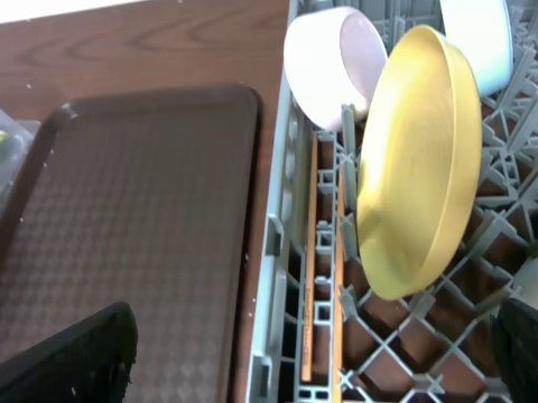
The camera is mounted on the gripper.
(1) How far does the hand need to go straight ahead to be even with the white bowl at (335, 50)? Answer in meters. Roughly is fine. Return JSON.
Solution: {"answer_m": 0.26}
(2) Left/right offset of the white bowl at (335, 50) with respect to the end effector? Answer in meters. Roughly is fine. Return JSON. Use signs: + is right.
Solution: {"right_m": 0.02}
